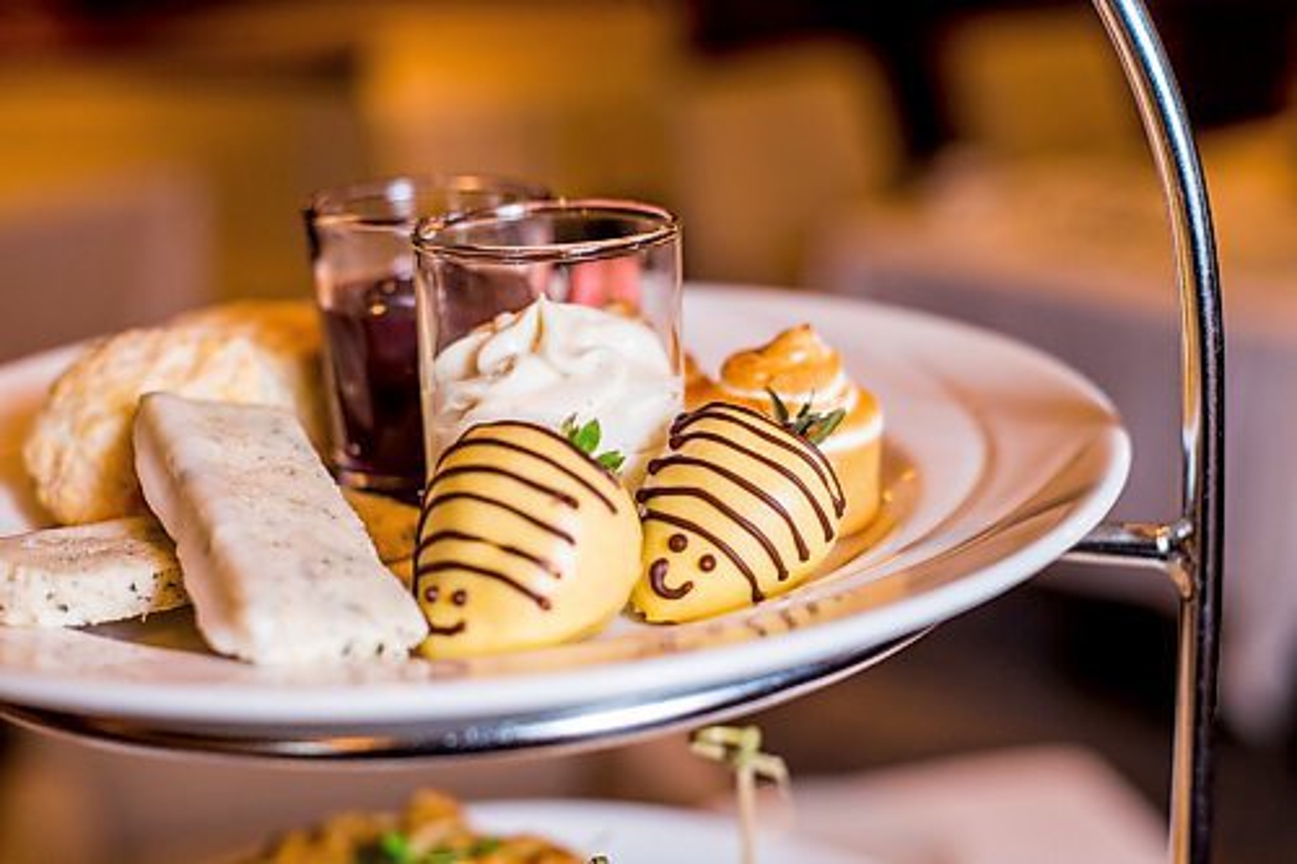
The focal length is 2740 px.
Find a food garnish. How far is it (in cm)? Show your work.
Location: (805, 419)
Opposite edges: (771, 406), (836, 426)
Size in pixels = sqrt((836 - 771)^2 + (426 - 406)^2) = 68 px
True size: about 1.3 cm
Depth = focal length * true size / size in pixels = 2740 * 1.3 / 68 = 52.4 cm
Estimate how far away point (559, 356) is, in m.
0.494
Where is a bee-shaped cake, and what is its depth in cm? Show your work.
Location: (522, 543)
Opposite edges: (452, 655), (579, 450)
Size in pixels = sqrt((579 - 452)^2 + (655 - 450)^2) = 241 px
True size: about 3.9 cm
Depth = focal length * true size / size in pixels = 2740 * 3.9 / 241 = 44.3 cm
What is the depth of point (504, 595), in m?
0.438
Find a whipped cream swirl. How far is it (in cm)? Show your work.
Location: (559, 380)
Opposite edges: (431, 372), (683, 387)
Size in pixels = sqrt((683 - 431)^2 + (387 - 372)^2) = 252 px
True size: about 4.6 cm
Depth = focal length * true size / size in pixels = 2740 * 4.6 / 252 = 50.0 cm
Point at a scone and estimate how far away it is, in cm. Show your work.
Location: (107, 411)
Opposite edges: (32, 478), (245, 338)
Size in pixels = sqrt((245 - 32)^2 + (478 - 338)^2) = 255 px
True size: about 4.9 cm
Depth = focal length * true size / size in pixels = 2740 * 4.9 / 255 = 52.7 cm
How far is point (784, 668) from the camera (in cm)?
42.7
